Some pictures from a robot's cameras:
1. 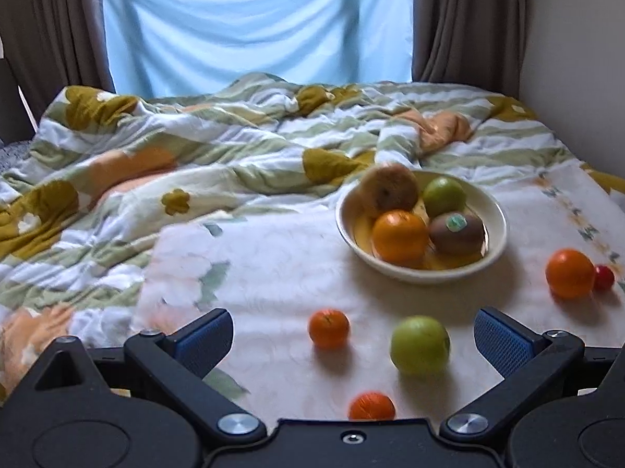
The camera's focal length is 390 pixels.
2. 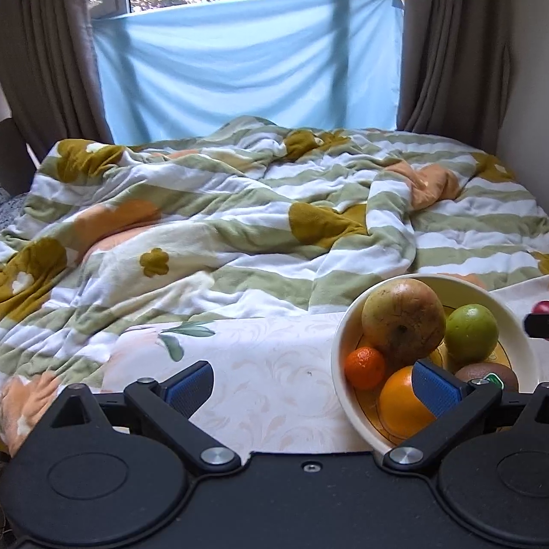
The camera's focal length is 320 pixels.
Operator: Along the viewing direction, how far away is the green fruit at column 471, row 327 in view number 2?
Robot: 24.7cm or so.
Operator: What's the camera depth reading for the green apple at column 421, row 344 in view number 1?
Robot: Roughly 29.0cm.
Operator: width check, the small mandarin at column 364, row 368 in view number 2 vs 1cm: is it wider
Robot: Yes
